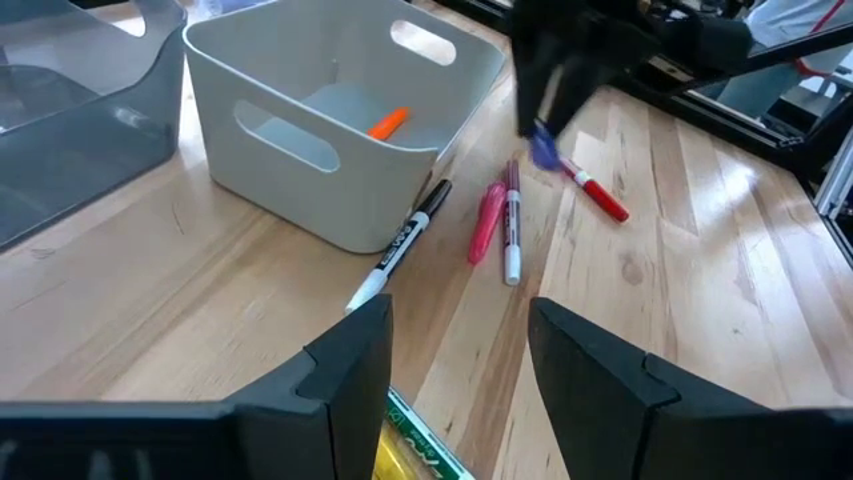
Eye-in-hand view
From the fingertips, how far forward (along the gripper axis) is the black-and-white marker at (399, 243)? About 16 centimeters along the axis.
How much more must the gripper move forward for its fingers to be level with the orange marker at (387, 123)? 29 centimeters in the pointing direction.
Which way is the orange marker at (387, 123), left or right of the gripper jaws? Easy: left.
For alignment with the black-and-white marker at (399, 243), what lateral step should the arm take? From here, 3 centimeters to the left.
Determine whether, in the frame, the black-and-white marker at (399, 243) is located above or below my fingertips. In the frame, the black-and-white marker at (399, 243) is above the fingertips.
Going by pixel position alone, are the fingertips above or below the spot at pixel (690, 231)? In the picture, the fingertips are below the spot at pixel (690, 231).
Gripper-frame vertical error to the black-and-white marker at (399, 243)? It's 4 centimeters down.
